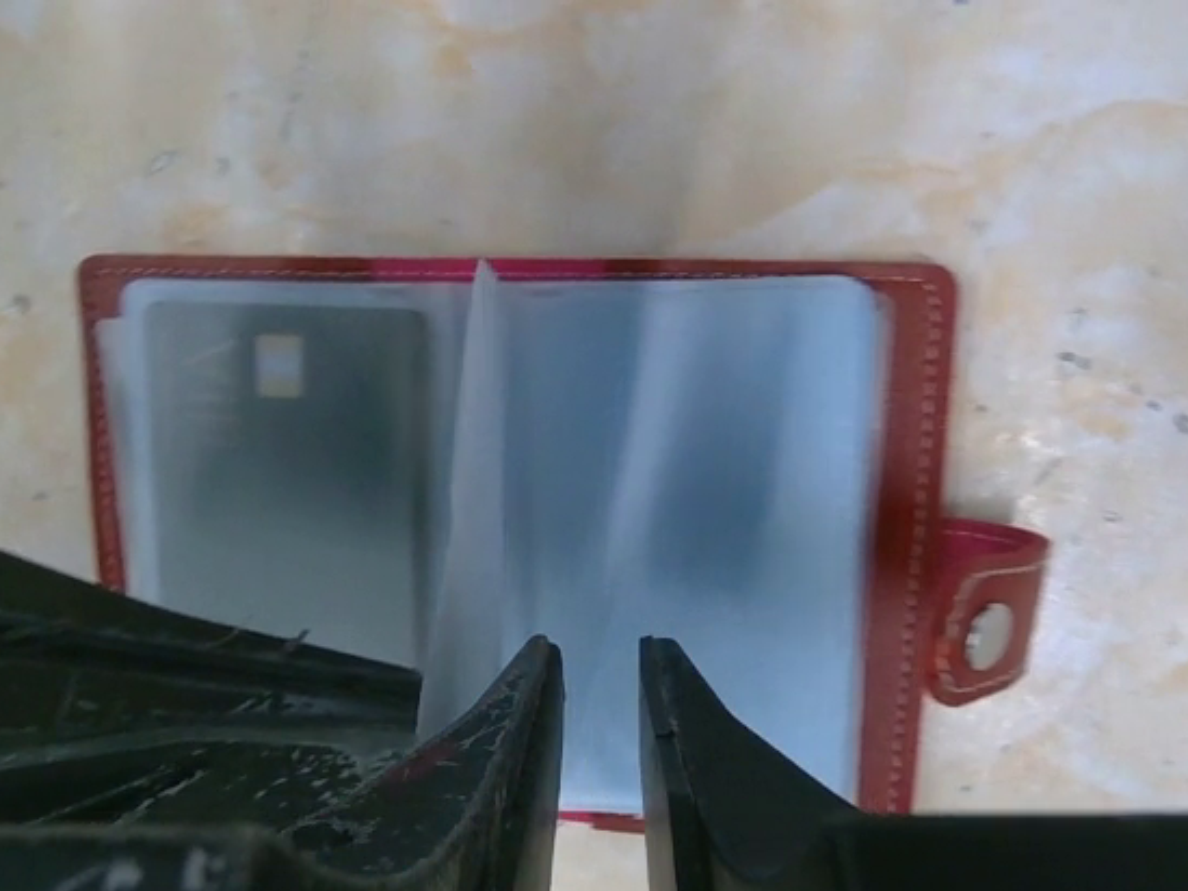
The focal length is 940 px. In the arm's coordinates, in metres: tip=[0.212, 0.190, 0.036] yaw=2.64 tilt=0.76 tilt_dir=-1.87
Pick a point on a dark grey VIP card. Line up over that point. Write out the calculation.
Dark grey VIP card: at (286, 390)
Going straight down, the gripper lands at: (623, 628)
Offset right in the picture ≈ -0.060 m
Offset up in the picture ≈ 0.042 m
Picture right, in the arm's axes = (cos(yaw), sin(yaw)) = (cos(2.64), sin(2.64)) = (-0.877, 0.481)
Picture up, in the arm's axes = (-sin(yaw), cos(yaw)) = (-0.481, -0.877)
Move = offset right × picture right + offset up × picture up = -0.060 × (-0.877, 0.481) + 0.042 × (-0.481, -0.877) = (0.032, -0.066) m
New position = tip + move = (0.212, 0.190) + (0.032, -0.066) = (0.244, 0.124) m
Distance to move = √(0.032² + (-0.066)²) = 0.073 m
Lined up to begin with (within 0.02 m)? 0.073 ≥ 0.02, so no
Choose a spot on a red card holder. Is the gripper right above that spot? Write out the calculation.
Red card holder: at (974, 582)
Going straight down, the gripper lands at: (623, 628)
Offset right in the picture ≈ 0.053 m
Offset up in the picture ≈ 0.016 m
Picture right, in the arm's axes = (cos(yaw), sin(yaw)) = (cos(2.64), sin(2.64)) = (-0.877, 0.481)
Picture up, in the arm's axes = (-sin(yaw), cos(yaw)) = (-0.481, -0.877)
Move = offset right × picture right + offset up × picture up = 0.053 × (-0.877, 0.481) + 0.016 × (-0.481, -0.877) = (-0.054, 0.011) m
New position = tip + move = (0.212, 0.190) + (-0.054, 0.011) = (0.158, 0.201) m
Distance to move = √((-0.054)² + 0.011²) = 0.055 m
Lined up (within 0.02 m)? 0.055 ≥ 0.02, so no
